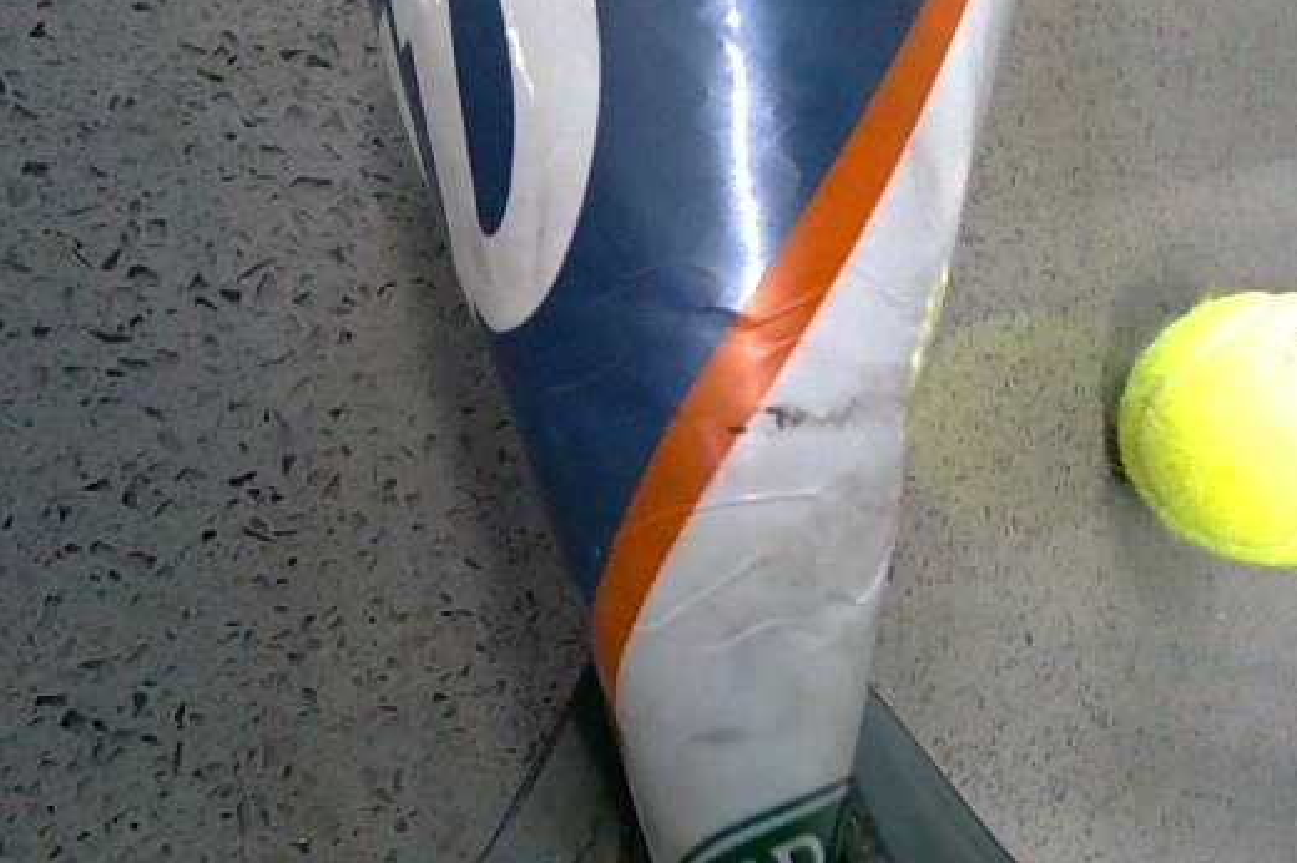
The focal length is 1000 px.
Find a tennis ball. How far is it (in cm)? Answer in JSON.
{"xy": [1258, 405], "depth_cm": 21.8}
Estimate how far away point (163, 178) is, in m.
0.112
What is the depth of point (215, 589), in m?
0.114
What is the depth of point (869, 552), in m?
0.067
